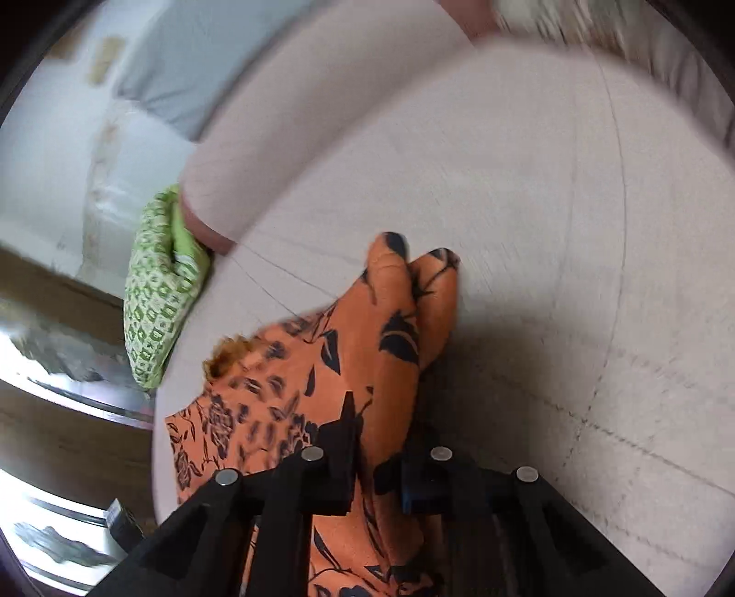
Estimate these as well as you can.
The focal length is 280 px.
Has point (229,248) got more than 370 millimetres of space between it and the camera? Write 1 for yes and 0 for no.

1

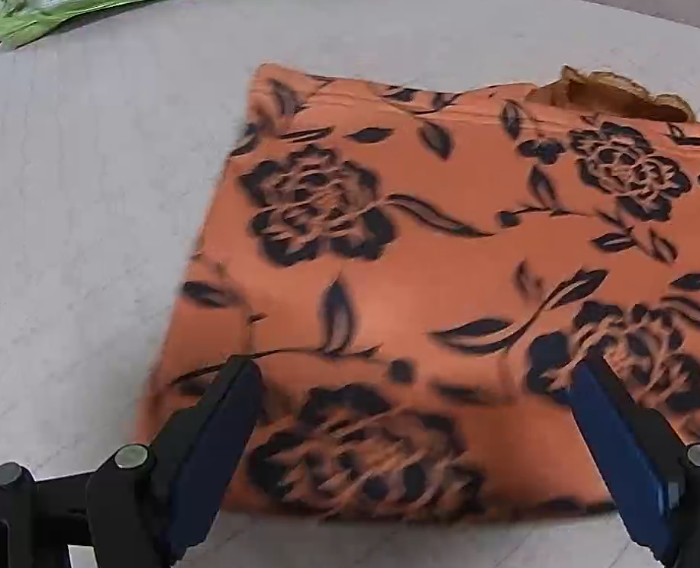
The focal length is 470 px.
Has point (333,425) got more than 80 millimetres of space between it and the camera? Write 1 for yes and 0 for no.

1

